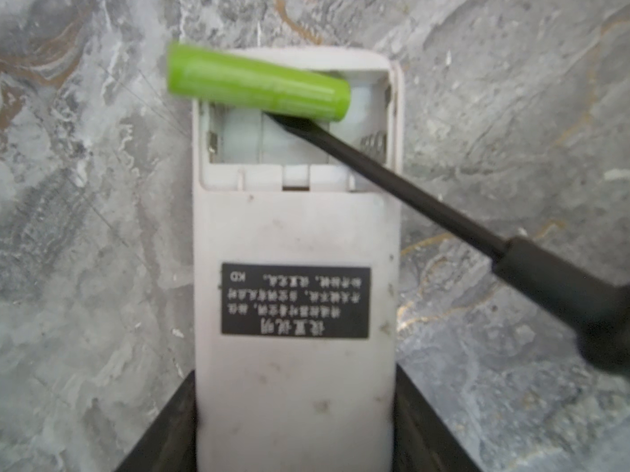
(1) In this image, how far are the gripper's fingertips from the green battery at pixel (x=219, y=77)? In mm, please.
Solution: My estimate: 85 mm.
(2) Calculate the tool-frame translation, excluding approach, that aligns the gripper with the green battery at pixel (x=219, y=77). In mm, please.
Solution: It's 15 mm to the left and 83 mm up.
